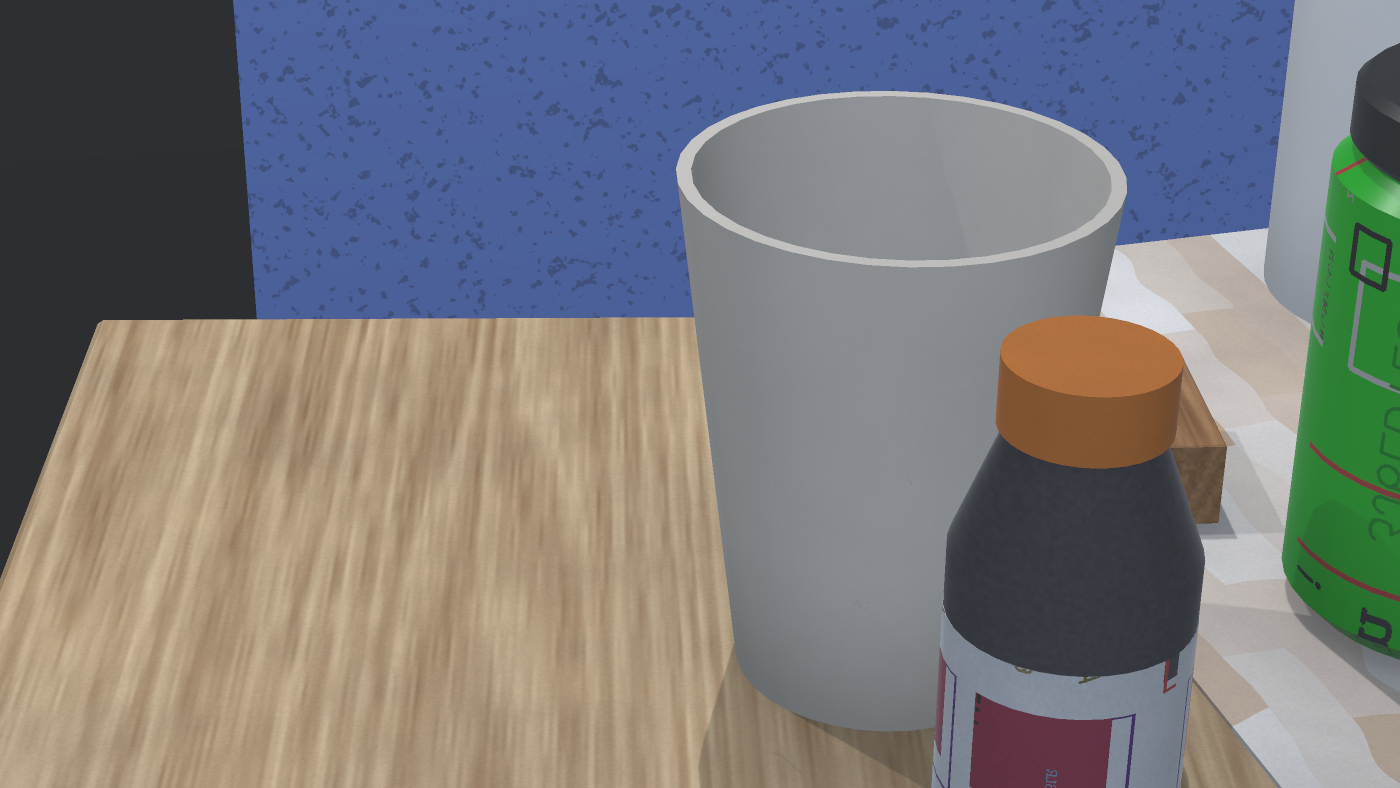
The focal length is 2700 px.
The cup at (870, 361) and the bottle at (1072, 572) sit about 8.0 cm from each other.
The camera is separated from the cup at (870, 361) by 50.7 cm.
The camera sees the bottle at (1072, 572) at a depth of 44.2 cm.
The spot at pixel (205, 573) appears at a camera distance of 61.1 cm.
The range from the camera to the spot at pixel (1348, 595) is 57.7 cm.
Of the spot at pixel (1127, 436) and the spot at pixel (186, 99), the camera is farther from the spot at pixel (186, 99).
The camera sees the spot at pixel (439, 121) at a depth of 108.5 cm.
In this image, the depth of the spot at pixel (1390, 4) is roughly 67.7 cm.
